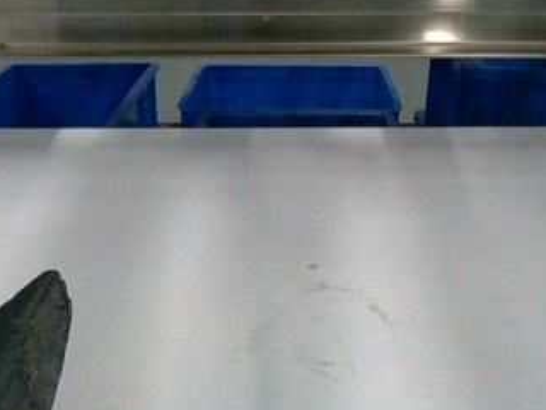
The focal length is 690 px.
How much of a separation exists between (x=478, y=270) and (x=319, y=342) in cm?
11.4

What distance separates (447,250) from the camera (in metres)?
0.440

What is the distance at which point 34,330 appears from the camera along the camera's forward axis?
89 millimetres

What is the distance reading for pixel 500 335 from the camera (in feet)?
1.244

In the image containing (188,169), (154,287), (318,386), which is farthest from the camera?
(188,169)

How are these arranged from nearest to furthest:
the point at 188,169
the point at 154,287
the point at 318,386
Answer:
the point at 318,386, the point at 154,287, the point at 188,169

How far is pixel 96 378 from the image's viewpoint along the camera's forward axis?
14.28 inches

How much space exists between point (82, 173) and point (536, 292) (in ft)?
1.084

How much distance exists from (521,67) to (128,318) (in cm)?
59.5

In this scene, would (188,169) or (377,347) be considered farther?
(188,169)

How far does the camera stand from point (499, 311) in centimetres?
39.4

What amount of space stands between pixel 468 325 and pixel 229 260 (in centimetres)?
14.8

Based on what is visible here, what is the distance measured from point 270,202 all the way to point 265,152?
0.225 ft

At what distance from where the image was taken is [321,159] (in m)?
0.534

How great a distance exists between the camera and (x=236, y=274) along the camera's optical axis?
1.401 feet

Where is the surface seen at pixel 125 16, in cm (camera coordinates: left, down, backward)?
(10.5, -13.5, -48.6)

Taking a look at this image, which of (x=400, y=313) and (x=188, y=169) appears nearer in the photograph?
(x=400, y=313)

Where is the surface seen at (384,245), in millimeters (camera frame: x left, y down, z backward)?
(-72, 25, -445)

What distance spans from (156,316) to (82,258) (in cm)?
7.6

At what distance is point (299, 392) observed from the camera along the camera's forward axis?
353 mm

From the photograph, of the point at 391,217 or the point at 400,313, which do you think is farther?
the point at 391,217

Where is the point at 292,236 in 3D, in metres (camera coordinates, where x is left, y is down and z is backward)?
(-0.014, 0.020, -0.455)

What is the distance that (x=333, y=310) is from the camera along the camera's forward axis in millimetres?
399
